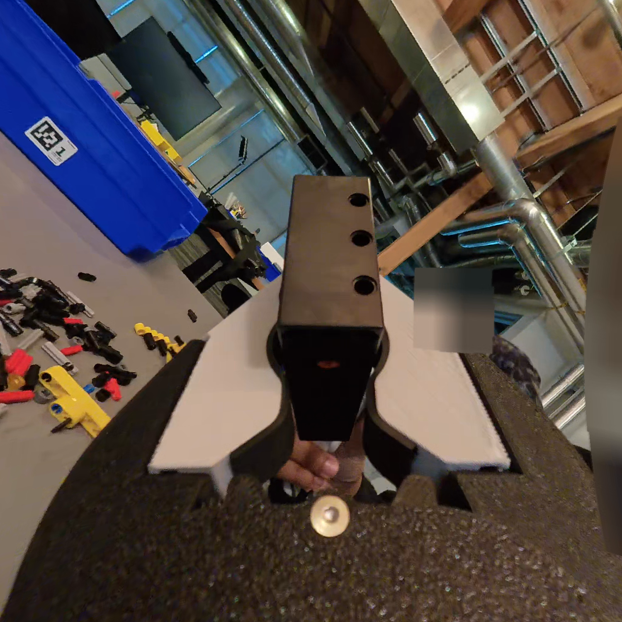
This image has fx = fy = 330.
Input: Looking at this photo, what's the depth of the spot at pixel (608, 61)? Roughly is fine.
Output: ~207 cm
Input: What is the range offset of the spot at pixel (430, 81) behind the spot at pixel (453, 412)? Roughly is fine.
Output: ~228 cm
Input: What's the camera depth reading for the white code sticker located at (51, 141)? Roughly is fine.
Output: ~38 cm
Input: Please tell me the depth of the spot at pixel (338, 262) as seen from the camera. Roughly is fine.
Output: ~9 cm
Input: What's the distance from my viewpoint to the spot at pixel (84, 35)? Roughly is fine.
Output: ~167 cm
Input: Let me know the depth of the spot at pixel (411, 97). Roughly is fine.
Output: ~348 cm
